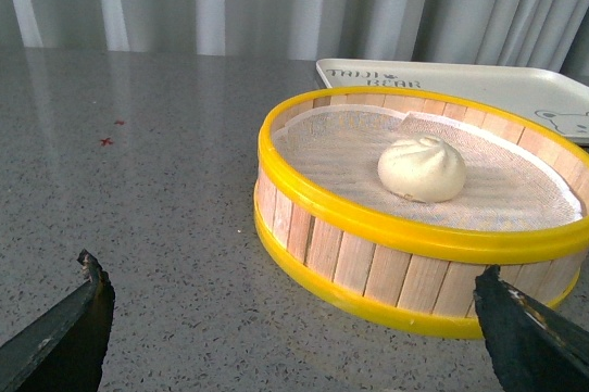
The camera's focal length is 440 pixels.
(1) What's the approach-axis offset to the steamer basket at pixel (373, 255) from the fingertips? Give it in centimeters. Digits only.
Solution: 9.9
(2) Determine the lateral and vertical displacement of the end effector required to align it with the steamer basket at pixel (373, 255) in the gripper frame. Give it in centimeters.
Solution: right 5.3 and down 6.7
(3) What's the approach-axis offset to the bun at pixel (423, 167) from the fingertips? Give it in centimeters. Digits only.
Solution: 17.9
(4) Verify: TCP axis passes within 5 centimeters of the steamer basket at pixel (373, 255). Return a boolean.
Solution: False
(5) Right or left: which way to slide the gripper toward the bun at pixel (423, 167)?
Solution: right
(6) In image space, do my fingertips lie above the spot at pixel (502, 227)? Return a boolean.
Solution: False
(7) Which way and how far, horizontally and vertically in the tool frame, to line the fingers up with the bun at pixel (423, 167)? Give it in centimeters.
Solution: right 10.5 and down 5.6
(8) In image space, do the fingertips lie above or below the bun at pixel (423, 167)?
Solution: Below
